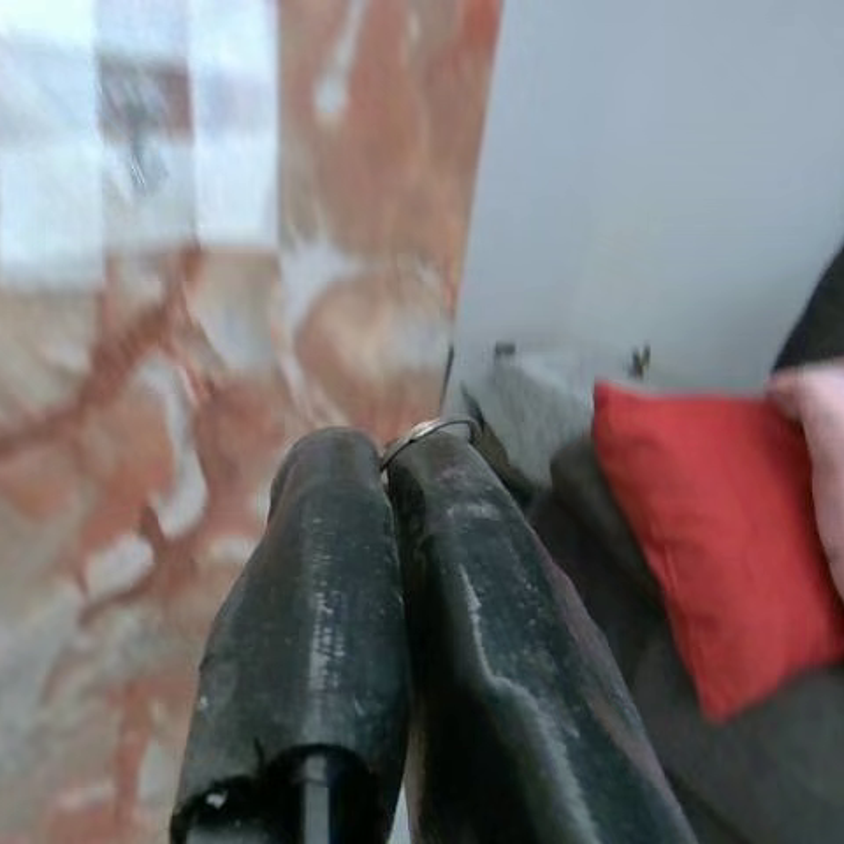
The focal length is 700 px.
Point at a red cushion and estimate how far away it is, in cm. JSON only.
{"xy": [697, 537], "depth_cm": 80.4}
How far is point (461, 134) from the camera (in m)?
0.335
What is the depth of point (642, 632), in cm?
86.5
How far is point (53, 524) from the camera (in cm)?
26.7
